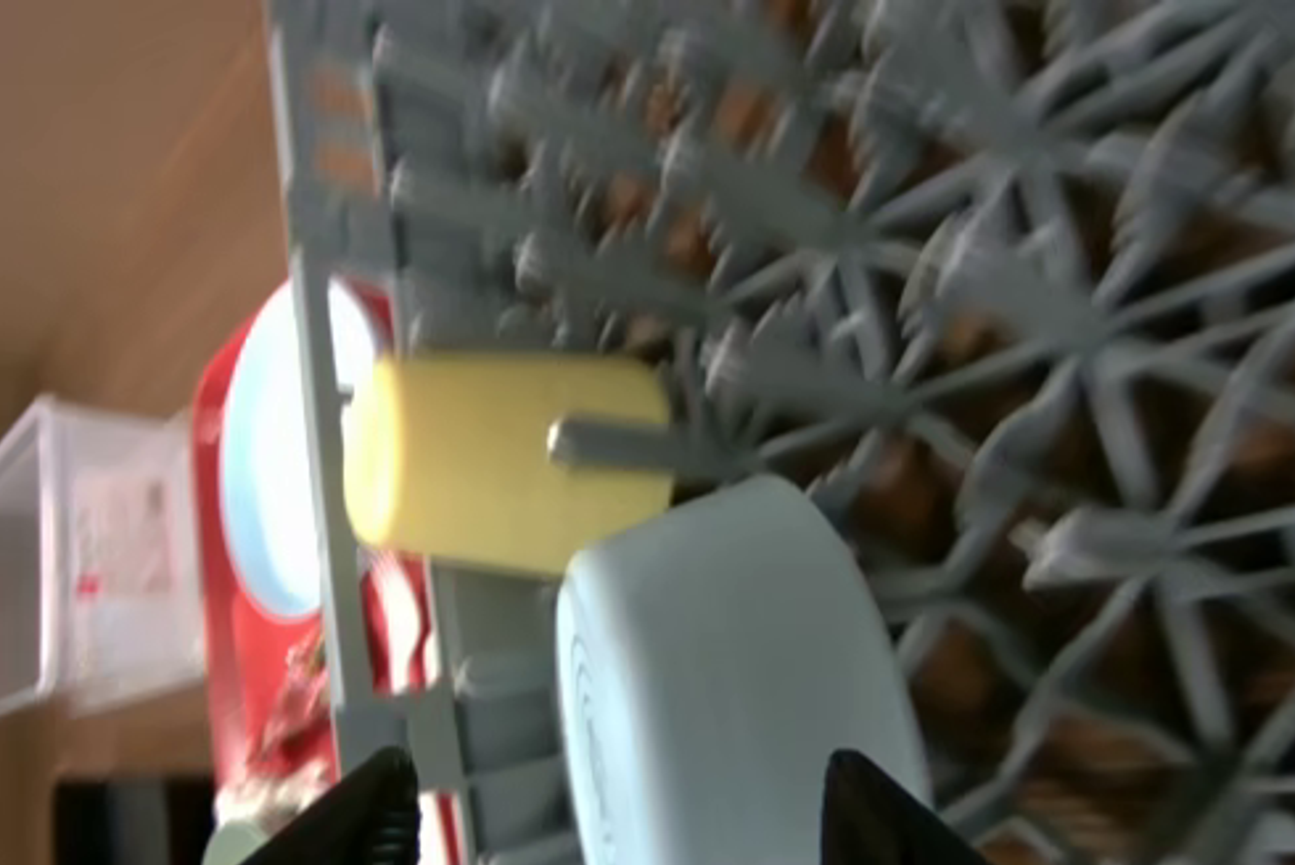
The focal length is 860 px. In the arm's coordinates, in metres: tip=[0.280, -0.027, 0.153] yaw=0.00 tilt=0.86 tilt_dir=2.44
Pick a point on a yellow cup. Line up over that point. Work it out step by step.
Yellow cup: pixel (458, 493)
Spot straight below the gripper: (1035, 656)
Error right in the image ≈ -0.123 m
Error up in the image ≈ 0.041 m
Image right, in the arm's axes = (cos(yaw), sin(yaw)) = (cos(0.00), sin(0.00)) = (1.000, 0.000)
Image up, in the arm's axes = (-sin(yaw), cos(yaw)) = (0.000, 1.000)
Move = error right × image right + error up × image up = -0.123 × (1.000, 0.000) + 0.041 × (0.000, 1.000) = (-0.123, 0.041) m
Goal = tip + move = (0.280, -0.027) + (-0.123, 0.041) = (0.157, 0.014) m
Distance to move = √((-0.123)² + 0.041²) = 0.130 m
Lined up already (within 0.02 m)? 0.130 ≥ 0.02, so no
